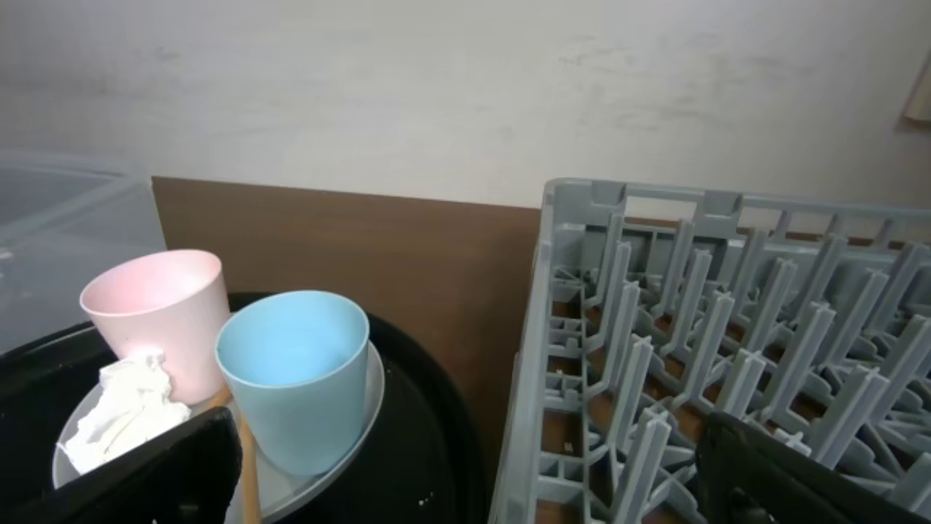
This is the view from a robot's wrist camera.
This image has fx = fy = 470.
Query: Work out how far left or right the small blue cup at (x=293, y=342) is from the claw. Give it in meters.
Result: Left 0.100 m
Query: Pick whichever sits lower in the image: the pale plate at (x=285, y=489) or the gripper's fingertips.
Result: The pale plate at (x=285, y=489)
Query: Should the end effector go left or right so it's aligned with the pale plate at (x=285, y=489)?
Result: Left
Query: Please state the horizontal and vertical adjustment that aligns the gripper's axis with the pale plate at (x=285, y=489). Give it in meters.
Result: Left 0.097 m, down 0.150 m
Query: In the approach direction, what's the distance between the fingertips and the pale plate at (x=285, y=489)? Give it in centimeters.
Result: About 11.0 cm
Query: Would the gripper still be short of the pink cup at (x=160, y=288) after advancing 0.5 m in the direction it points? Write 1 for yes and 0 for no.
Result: 0
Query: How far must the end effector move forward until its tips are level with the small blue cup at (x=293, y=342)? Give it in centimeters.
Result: About 16.0 cm
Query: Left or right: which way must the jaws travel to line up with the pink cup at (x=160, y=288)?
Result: Left
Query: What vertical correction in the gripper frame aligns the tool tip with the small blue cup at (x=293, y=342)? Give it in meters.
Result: Down 0.088 m
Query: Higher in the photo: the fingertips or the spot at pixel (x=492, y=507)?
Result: The fingertips
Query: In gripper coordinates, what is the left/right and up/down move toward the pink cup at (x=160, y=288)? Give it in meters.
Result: Left 0.203 m, down 0.077 m
